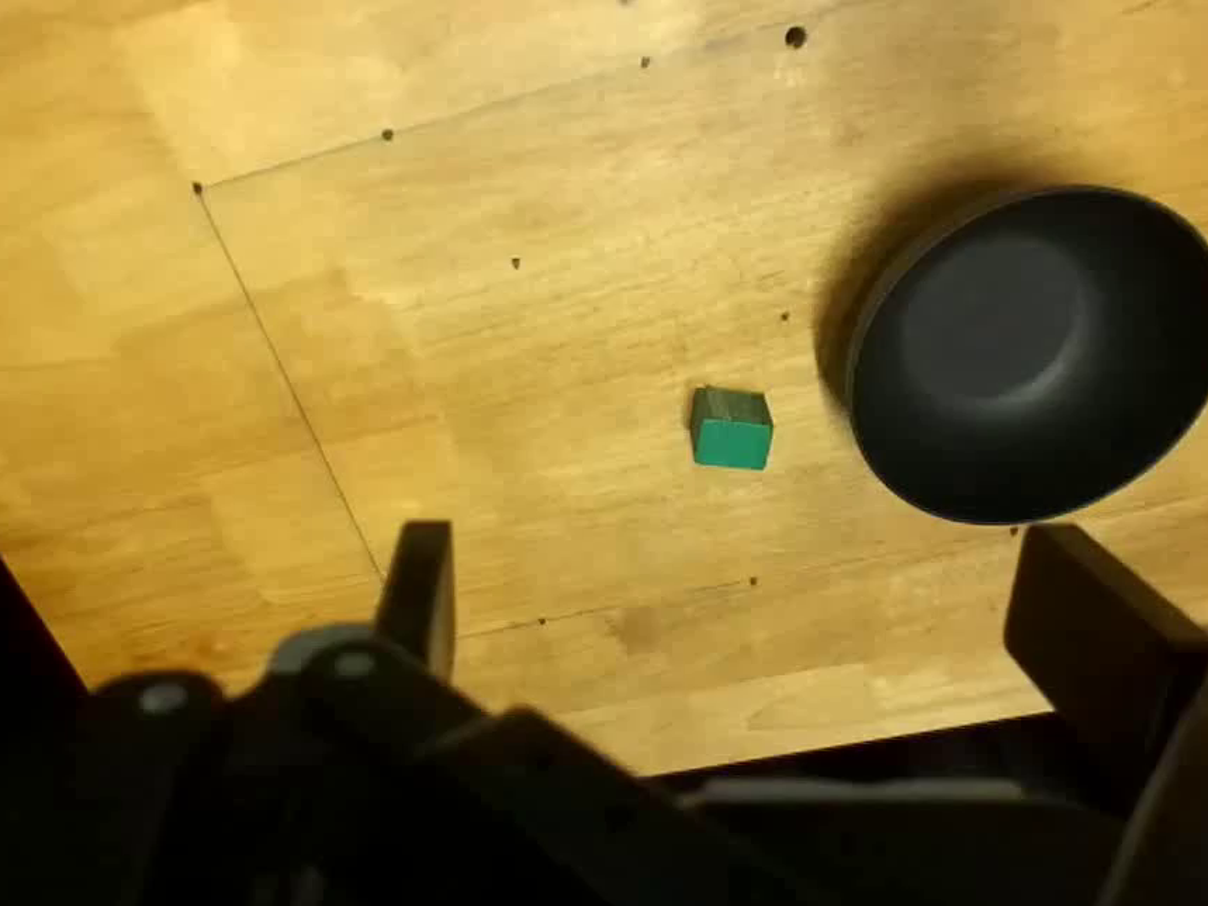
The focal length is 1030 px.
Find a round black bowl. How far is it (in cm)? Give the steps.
Location: (1038, 339)
Endpoints: (969, 214), (1108, 493)
Apparent span = √((1108 − 969)² + (493 − 214)²) = 312 px
True span ≈ 16.4 cm
Depth = focal length × true span / apparent span = 1030 × 16.4 / 312 = 54.1 cm
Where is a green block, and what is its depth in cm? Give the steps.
Location: (733, 424)
Endpoints: (691, 424), (771, 432)
Apparent span = √((771 − 691)² + (432 − 424)²) = 80 px
True span ≈ 4.2 cm
Depth = focal length × true span / apparent span = 1030 × 4.2 / 80 = 54.1 cm
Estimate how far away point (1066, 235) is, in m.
0.51
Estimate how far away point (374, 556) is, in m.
0.64
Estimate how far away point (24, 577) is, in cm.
65.8
